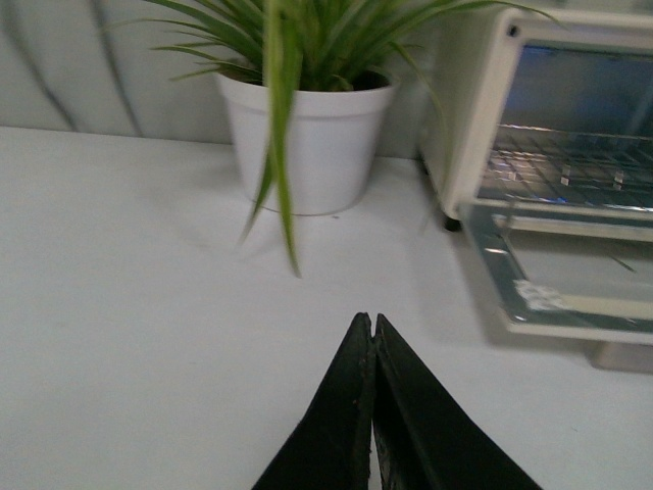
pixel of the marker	not in this picture
pixel of the oven	(480, 112)
